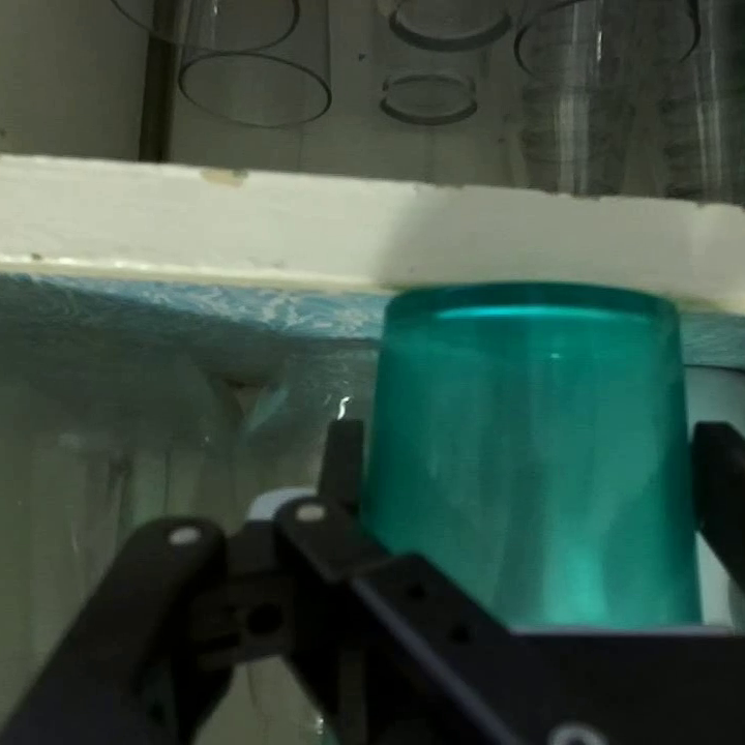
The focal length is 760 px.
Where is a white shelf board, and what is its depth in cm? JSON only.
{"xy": [182, 224], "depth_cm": 15.1}
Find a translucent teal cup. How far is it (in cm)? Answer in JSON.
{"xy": [527, 474], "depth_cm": 14.1}
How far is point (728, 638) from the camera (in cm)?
9.6
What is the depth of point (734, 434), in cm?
15.1
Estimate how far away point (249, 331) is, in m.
0.224
